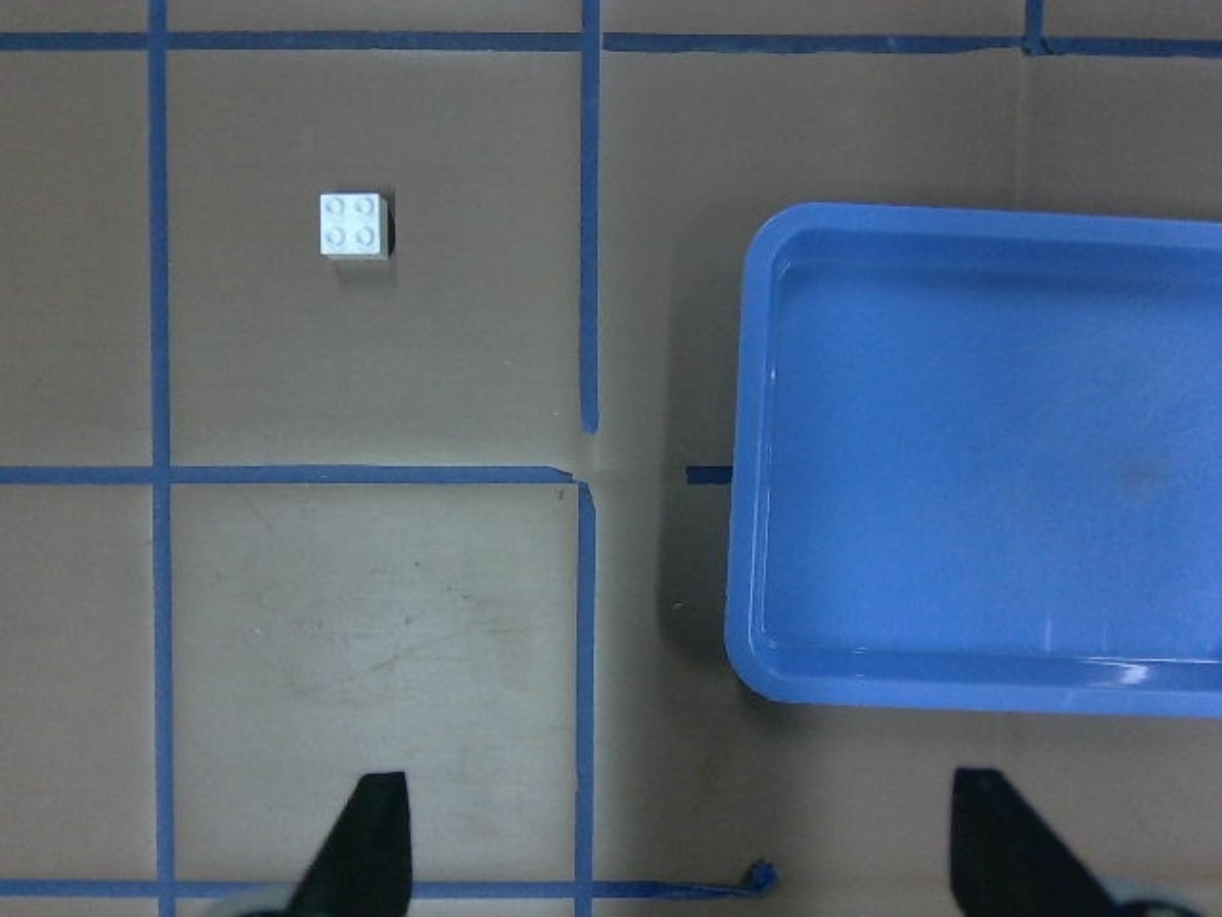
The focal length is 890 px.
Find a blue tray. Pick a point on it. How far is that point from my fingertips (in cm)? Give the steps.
Where the fingertips would meet: at (684, 779), depth ≈ 16.0 cm
Blue tray: at (978, 526), depth ≈ 50.3 cm
Ahead = object depth - fingertip depth = 50.3 - 16.0 = 34.3 cm
Right of the fingertips ≈ 19.3 cm
Down from the fingertips ≈ -2.1 cm
Distance = sqrt(ahead^2 + right^2 + down^2) = sqrt(34.3^2 + 19.3^2 + (-2.1)^2) = 39.4 cm
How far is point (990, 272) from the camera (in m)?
0.496
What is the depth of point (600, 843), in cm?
51.2
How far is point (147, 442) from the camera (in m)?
0.500
